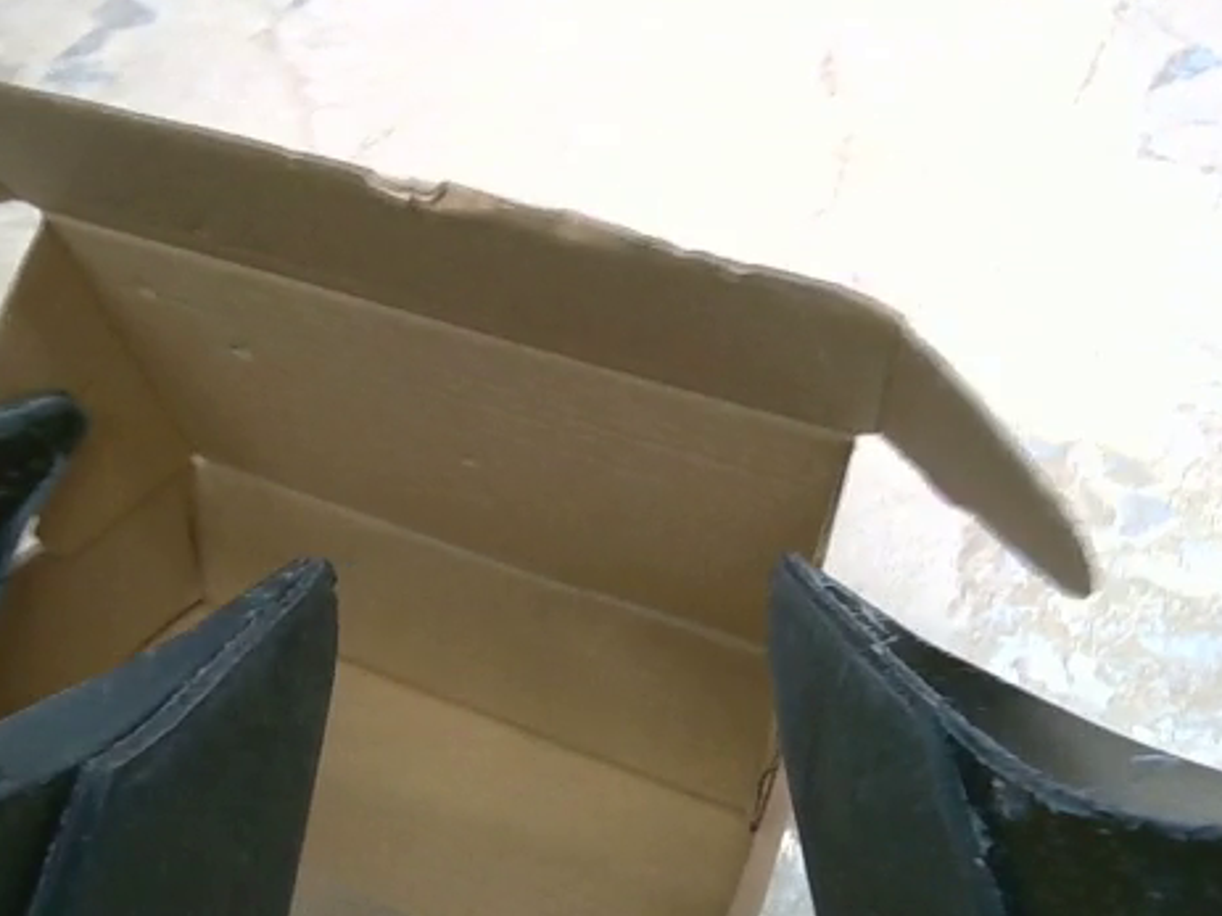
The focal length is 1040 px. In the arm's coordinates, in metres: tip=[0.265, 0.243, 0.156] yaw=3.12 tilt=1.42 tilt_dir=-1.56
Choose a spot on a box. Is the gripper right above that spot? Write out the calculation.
Box: pixel (555, 434)
Spot straight below the gripper: (644, 800)
Offset right in the picture ~ -0.005 m
Offset up in the picture ~ 0.048 m
Picture right, in the arm's axes = (cos(yaw), sin(yaw)) = (cos(3.12), sin(3.12)) = (-1.000, 0.022)
Picture up, in the arm's axes = (-sin(yaw), cos(yaw)) = (-0.022, -1.000)
Move = offset right * picture right + offset up * picture up = -0.005 * (-1.000, 0.022) + 0.048 * (-0.022, -1.000) = (0.004, -0.048) m
Target = tip + move = (0.265, 0.243) + (0.004, -0.048) = (0.269, 0.195) m
Length of the move = sqrt(0.004**2 + (-0.048)**2) = 0.048 m
Lined up (within 0.02 m)? 0.048 >= 0.02, so no
